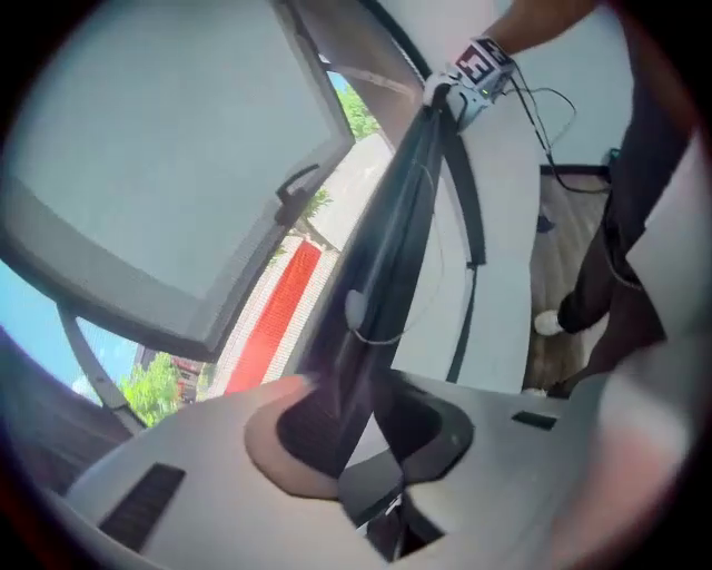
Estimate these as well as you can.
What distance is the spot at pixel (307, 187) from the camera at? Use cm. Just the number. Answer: 41.1
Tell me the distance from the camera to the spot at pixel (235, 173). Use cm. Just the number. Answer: 26.3
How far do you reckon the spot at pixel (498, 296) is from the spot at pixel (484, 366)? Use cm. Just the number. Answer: 37.2
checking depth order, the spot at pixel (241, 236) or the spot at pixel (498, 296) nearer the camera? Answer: spot at pixel (241, 236)
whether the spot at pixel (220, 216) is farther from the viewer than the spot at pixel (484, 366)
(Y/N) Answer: N
